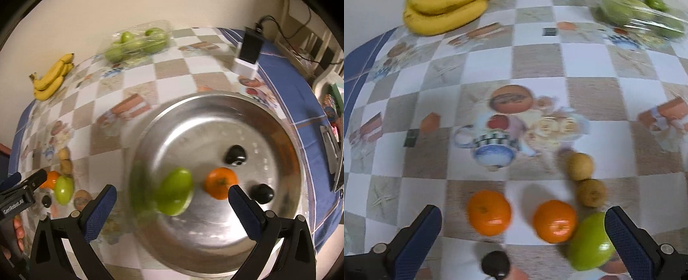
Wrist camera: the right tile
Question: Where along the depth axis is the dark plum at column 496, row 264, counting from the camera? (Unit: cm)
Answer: 14.4 centimeters

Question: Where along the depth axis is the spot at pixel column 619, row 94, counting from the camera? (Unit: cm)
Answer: 20.6 centimeters

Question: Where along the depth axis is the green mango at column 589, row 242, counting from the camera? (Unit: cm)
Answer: 12.7 centimeters

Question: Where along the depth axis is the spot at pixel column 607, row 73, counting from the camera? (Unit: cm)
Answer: 21.9 centimeters

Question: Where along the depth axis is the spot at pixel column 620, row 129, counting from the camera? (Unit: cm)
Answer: 19.1 centimeters

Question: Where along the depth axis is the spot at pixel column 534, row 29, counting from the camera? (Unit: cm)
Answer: 27.1 centimeters

